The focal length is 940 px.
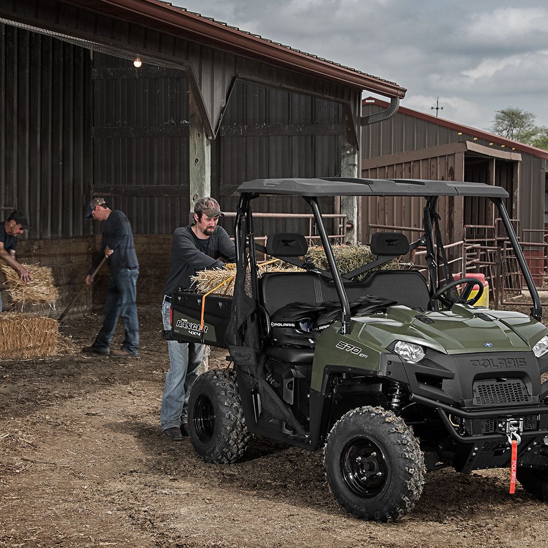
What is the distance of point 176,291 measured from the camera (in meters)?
7.02

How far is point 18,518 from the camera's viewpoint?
17.3 feet

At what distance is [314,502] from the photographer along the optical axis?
18.6 feet

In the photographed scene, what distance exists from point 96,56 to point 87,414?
34.0 feet

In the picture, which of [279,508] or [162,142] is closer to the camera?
[279,508]

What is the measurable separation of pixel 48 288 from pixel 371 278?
7.25m

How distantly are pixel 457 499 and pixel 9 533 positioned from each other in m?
2.63

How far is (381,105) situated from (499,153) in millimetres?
3523

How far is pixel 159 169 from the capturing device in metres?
17.2

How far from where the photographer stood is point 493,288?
1652cm

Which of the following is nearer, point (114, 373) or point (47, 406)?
point (47, 406)

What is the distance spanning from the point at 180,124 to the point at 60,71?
2432 mm

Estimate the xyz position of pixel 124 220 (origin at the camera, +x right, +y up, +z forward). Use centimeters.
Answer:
(-185, 67, 1154)

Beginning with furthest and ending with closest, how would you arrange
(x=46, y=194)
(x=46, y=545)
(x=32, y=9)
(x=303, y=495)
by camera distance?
(x=46, y=194) > (x=32, y=9) > (x=303, y=495) > (x=46, y=545)

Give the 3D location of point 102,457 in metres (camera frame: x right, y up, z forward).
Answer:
(-1.24, -1.32, 6.73)

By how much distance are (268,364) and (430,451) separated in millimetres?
1207

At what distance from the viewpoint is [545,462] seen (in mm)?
5507

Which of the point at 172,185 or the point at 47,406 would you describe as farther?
the point at 172,185

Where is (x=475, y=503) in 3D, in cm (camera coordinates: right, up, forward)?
(119, -136, 566)

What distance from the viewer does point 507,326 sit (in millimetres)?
5597

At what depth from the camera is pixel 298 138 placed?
1614cm

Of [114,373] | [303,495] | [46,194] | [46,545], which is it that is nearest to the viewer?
[46,545]

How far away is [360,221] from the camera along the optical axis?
1686 cm
